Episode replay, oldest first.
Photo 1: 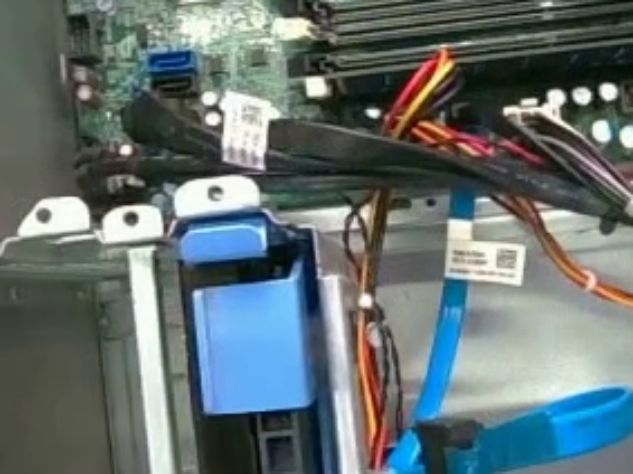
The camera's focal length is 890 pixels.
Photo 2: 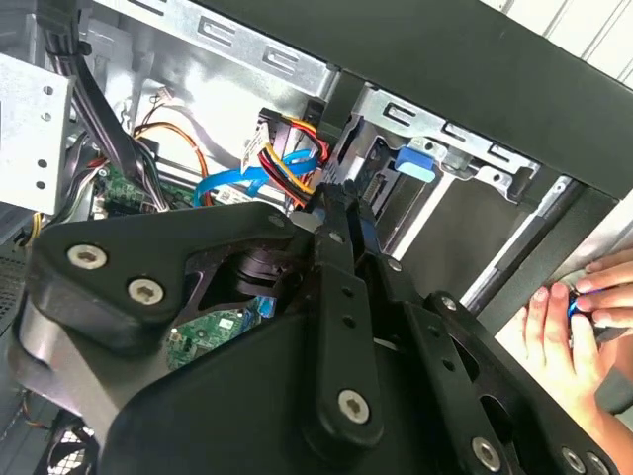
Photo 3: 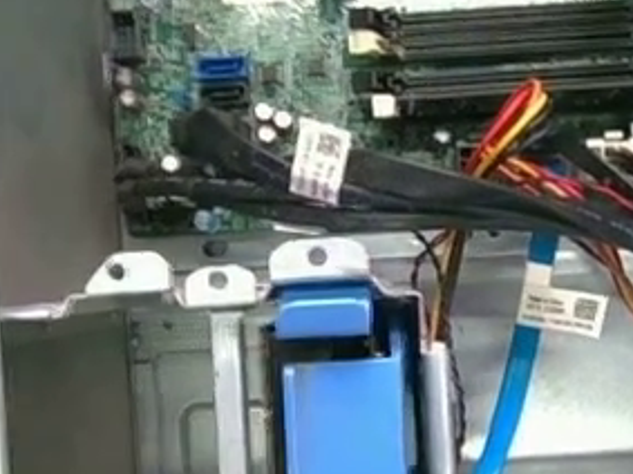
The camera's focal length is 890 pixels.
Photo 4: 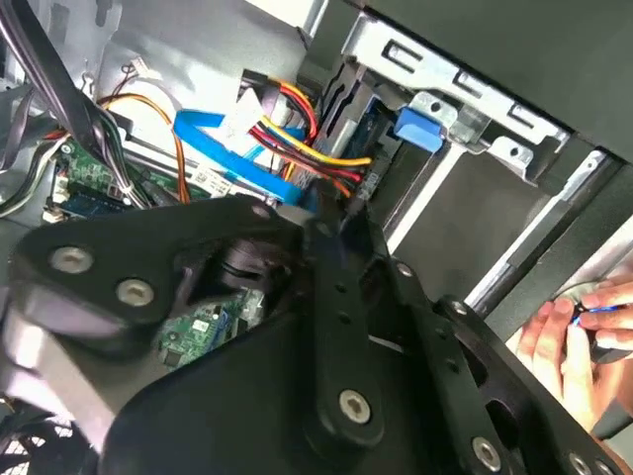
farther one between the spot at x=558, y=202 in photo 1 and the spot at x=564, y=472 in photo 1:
the spot at x=564, y=472 in photo 1
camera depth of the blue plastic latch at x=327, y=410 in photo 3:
16 cm
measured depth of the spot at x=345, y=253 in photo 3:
16 cm
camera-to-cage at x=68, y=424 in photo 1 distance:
29 cm
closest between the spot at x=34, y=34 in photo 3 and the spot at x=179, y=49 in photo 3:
the spot at x=34, y=34 in photo 3
